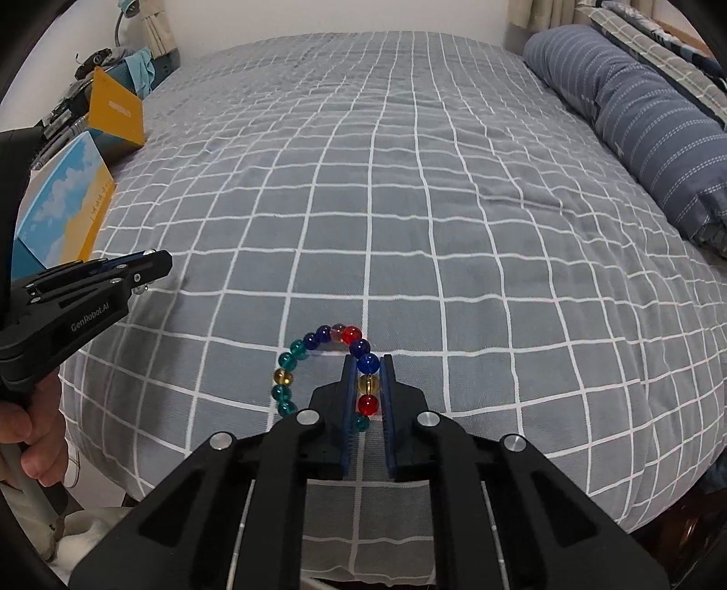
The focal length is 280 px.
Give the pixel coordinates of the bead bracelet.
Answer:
(327, 368)

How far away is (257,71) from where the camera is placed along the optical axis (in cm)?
58.4

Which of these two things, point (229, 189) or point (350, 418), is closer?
point (350, 418)

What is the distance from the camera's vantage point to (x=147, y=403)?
130 mm

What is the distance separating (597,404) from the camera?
0.423ft

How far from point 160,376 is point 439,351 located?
0.596 feet

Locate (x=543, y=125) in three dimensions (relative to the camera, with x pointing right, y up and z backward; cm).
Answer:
(32.1, 31.8, -37.7)

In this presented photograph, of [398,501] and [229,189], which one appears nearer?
[398,501]

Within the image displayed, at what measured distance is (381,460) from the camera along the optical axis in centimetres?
12.5

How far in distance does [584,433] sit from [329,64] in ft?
2.864

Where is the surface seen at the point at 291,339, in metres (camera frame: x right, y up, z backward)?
(-0.047, -0.026, -0.160)

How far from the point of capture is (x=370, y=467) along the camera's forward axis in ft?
0.404

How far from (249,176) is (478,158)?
0.245 meters

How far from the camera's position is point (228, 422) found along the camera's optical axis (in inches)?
5.14

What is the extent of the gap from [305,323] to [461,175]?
0.667 ft

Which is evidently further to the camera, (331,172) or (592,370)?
(331,172)

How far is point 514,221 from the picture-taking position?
214 millimetres

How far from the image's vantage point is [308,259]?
0.625 feet
